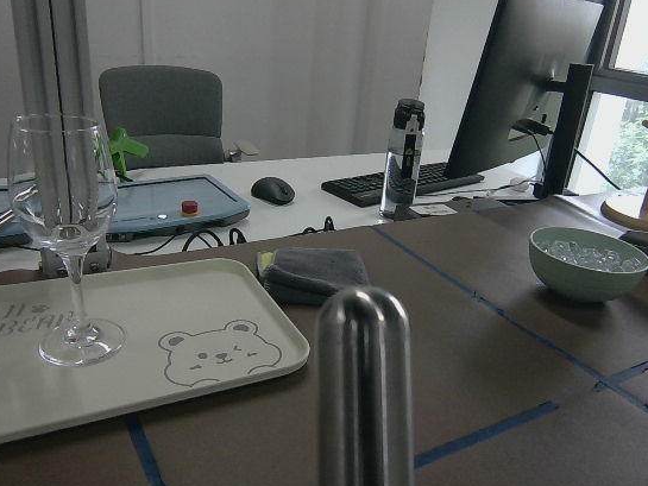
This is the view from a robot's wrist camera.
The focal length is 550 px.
Ranking the spot at (577,69) and the spot at (324,450) by distance from the camera, which comes out farther?
A) the spot at (324,450) B) the spot at (577,69)
Answer: B)
How far is it from the spot at (124,483) over to the spot at (324,450)?
A) 31.0cm B) 126.3cm C) 254.9cm D) 62.5cm
Answer: A)
In terms of distance from the camera, does the spot at (174,281) exceed the spot at (124,483)?
A) Yes B) No
Answer: A)
Of the spot at (310,302) and the spot at (218,440), which is a longer way from the camera?
A) the spot at (218,440) B) the spot at (310,302)
Answer: B)
camera to the spot at (61,472) distance pls
A) 36.3cm B) 16.6cm
Answer: A)
